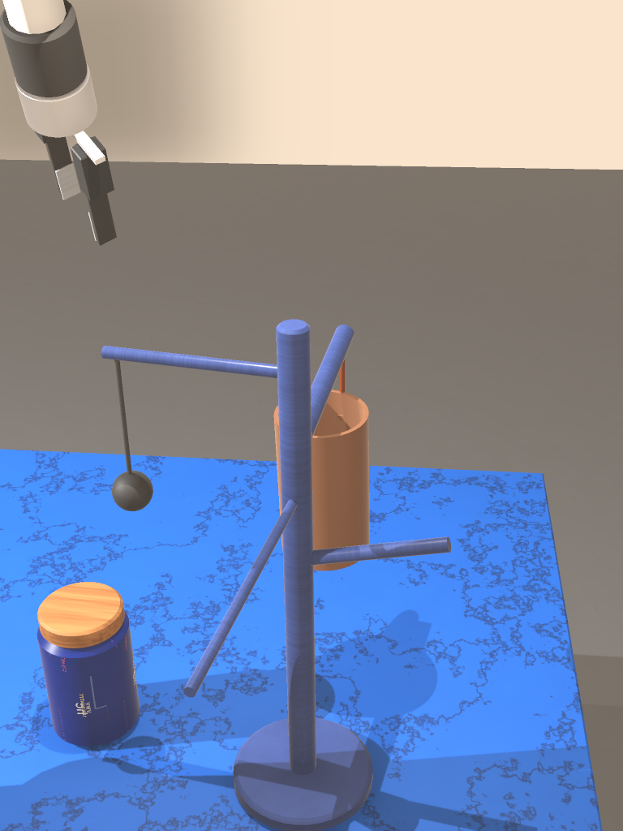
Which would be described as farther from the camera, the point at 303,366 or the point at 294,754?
the point at 294,754

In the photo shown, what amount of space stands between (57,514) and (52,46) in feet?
1.637

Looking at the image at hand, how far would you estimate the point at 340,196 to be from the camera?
14.128 ft

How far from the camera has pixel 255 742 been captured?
0.786 m

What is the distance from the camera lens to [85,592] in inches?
31.00

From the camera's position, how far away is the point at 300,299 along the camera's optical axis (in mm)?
3335

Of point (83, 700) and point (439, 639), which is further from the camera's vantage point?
point (439, 639)

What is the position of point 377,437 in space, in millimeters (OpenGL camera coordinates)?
(161, -52, -2557)

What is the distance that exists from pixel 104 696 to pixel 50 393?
6.877 ft

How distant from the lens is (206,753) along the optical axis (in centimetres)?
79.5

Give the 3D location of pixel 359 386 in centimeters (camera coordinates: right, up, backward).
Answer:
(12.9, 7.7, -279.6)

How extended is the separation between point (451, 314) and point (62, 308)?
47.80 inches

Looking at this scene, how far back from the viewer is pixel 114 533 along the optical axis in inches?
41.42

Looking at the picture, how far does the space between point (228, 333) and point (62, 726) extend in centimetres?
236.5

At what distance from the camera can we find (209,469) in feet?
3.800

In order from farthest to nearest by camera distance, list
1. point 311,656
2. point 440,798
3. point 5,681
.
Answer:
point 5,681 → point 440,798 → point 311,656

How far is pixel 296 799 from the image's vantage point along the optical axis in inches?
29.07

